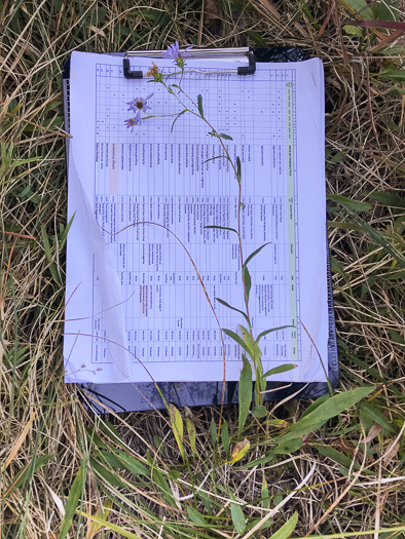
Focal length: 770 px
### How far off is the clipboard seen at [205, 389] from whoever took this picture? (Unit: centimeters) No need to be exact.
approximately 65cm

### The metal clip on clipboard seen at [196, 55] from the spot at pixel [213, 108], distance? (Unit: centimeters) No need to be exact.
approximately 5cm

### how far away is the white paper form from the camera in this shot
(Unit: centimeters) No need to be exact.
approximately 66cm

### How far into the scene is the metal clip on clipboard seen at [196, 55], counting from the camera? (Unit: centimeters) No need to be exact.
approximately 66cm

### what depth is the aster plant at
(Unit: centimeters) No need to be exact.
approximately 61cm

